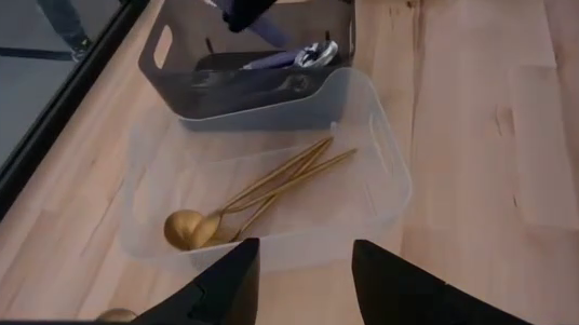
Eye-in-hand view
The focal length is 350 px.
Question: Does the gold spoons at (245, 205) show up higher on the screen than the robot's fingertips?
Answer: Yes.

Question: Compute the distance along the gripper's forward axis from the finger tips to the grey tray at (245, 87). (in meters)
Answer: Around 0.242 m forward.

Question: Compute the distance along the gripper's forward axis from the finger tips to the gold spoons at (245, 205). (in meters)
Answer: Around 0.200 m forward.

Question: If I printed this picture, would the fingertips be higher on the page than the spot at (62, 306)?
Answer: Yes.

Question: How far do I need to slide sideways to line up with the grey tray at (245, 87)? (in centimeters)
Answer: Roughly 4.3 cm left for the grey tray at (245, 87).

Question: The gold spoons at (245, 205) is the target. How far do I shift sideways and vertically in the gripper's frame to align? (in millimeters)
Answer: The alignment correction needed for the gold spoons at (245, 205) in the end effector's frame is 42 mm left and 60 mm down.

